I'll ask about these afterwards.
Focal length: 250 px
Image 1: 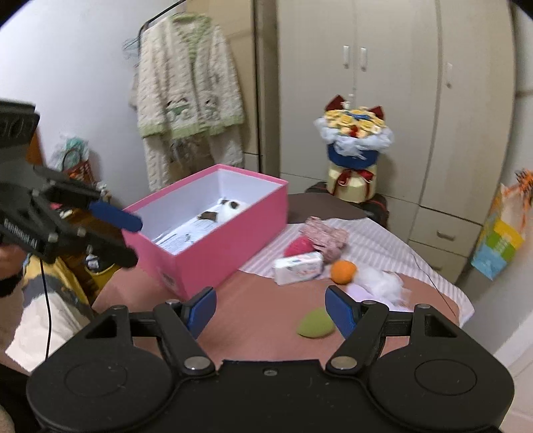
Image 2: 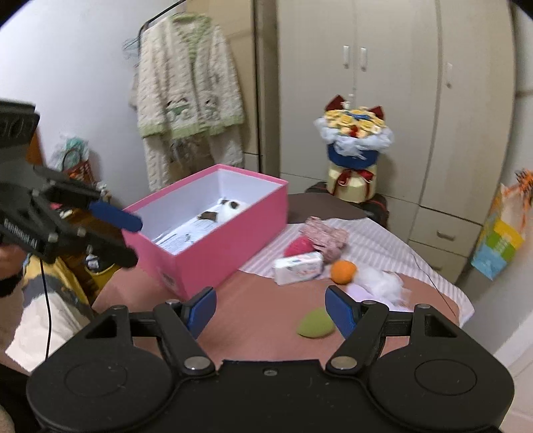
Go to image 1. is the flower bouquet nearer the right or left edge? right
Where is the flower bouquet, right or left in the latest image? right
